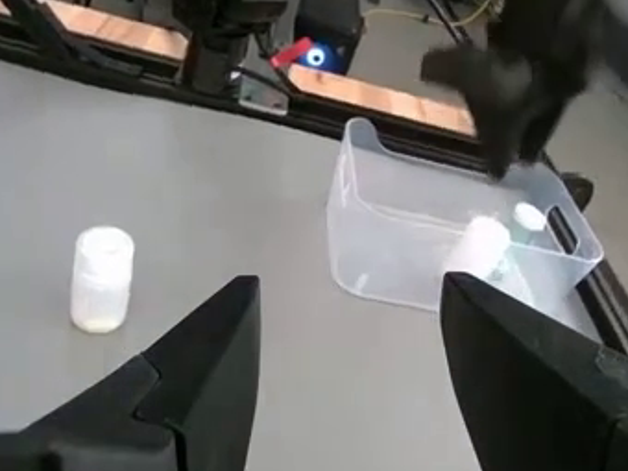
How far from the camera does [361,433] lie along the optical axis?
1.189 feet

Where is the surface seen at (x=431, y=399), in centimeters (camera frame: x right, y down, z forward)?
(7.6, 10.6, 39.6)

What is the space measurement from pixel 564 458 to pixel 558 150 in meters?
3.138

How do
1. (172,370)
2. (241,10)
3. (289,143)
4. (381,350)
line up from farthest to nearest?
(289,143) > (241,10) > (381,350) > (172,370)

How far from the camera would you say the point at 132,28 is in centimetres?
67.5

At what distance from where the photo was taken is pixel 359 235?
1.388ft

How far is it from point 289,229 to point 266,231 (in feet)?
0.063

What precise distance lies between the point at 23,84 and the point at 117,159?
0.453ft

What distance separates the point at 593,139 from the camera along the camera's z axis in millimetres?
3167

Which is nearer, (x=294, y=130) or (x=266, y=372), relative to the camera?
(x=266, y=372)

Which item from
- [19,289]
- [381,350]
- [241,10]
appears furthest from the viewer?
[241,10]

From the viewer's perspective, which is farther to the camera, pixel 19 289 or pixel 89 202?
pixel 89 202

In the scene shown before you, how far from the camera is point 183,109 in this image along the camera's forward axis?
0.585 meters

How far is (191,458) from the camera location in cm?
6.2

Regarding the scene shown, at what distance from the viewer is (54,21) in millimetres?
554

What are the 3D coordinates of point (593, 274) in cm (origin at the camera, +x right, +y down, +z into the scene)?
(25.0, 3.4, 53.8)

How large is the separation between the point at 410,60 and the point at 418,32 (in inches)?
20.46

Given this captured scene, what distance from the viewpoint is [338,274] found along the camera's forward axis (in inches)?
17.81

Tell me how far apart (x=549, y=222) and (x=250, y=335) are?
46.9 centimetres

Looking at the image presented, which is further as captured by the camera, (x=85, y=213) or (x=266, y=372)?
(x=85, y=213)

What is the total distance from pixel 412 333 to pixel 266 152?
230 mm

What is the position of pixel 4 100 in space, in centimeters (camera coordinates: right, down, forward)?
(-27.1, -11.8, 51.2)

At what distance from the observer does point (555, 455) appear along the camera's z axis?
0.071 m
